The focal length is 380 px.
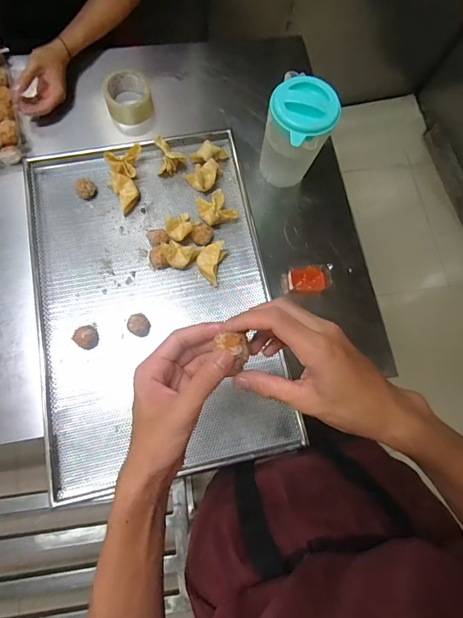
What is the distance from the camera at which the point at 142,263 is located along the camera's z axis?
711mm

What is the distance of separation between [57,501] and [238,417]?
30.8cm

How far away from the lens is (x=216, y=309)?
27.43 inches

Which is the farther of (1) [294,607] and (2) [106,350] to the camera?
(2) [106,350]

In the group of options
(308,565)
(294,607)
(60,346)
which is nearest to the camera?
(294,607)

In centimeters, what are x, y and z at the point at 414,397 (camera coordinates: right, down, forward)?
(16.2, 7.8, 34.5)

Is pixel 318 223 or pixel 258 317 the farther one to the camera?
pixel 318 223

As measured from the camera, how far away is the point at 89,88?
87.8 cm

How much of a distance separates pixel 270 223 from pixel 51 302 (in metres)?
0.447

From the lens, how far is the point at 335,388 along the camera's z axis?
0.323 metres

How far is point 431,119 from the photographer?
7.508 feet

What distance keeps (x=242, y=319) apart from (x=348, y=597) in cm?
22.6

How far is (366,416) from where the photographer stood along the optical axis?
327 mm

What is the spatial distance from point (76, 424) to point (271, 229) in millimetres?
509

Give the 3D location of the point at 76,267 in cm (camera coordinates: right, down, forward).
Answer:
(-29.0, -7.8, 68.8)

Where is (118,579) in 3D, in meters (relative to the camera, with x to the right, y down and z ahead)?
(-0.096, 0.229, 0.331)

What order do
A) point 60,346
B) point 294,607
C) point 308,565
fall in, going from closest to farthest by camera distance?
point 294,607
point 308,565
point 60,346

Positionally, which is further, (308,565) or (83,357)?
(83,357)

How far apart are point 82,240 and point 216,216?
0.264 meters

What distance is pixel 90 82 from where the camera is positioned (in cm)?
87.5

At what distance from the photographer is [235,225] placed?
0.741 m

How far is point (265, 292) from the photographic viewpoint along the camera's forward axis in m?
0.688

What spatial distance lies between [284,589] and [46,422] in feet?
1.460
